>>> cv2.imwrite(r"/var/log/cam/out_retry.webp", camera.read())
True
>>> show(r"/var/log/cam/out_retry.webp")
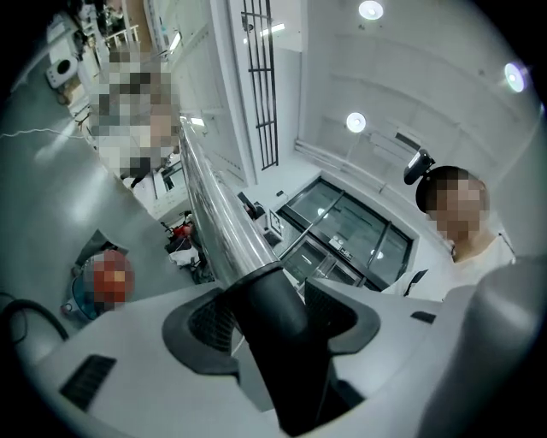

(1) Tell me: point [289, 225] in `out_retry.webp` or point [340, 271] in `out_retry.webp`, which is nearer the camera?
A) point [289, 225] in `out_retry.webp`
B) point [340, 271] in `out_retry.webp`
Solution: B) point [340, 271] in `out_retry.webp`
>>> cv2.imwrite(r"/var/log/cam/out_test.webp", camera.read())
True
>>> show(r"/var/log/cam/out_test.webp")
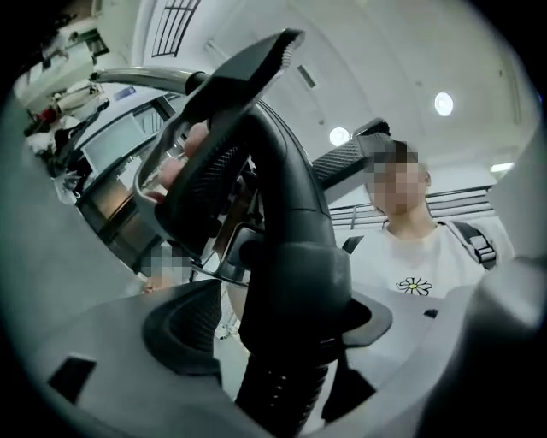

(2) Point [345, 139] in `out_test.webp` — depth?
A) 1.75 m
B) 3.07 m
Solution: B) 3.07 m
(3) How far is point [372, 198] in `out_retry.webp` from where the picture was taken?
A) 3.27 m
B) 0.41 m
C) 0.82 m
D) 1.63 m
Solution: A) 3.27 m
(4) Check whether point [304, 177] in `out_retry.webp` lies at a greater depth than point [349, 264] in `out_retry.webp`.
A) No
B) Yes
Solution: B) Yes
